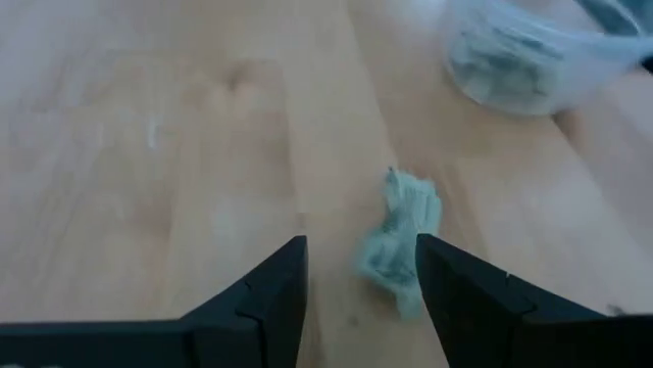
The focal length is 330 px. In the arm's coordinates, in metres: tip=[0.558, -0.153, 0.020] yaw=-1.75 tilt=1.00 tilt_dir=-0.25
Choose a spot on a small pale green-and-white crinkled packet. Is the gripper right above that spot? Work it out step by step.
Small pale green-and-white crinkled packet: at (401, 235)
Spot straight below the gripper: (353, 260)
Offset right in the image: about 0.016 m
Offset up in the image: about 0.007 m
Image right, in the arm's axes = (cos(yaw), sin(yaw)) = (cos(-1.75), sin(-1.75)) = (-0.178, -0.984)
Image up, in the arm's axes = (-sin(yaw), cos(yaw)) = (0.984, -0.178)
Move = offset right * image right + offset up * image up = 0.016 * (-0.178, -0.984) + 0.007 * (0.984, -0.178) = (0.004, -0.017) m
Target = tip + move = (0.558, -0.153) + (0.004, -0.017) = (0.562, -0.170) m
Distance to move = sqrt(0.004^2 + (-0.017)^2) = 0.017 m
Lined up (within 0.02 m)? 0.017 < 0.02, so yes
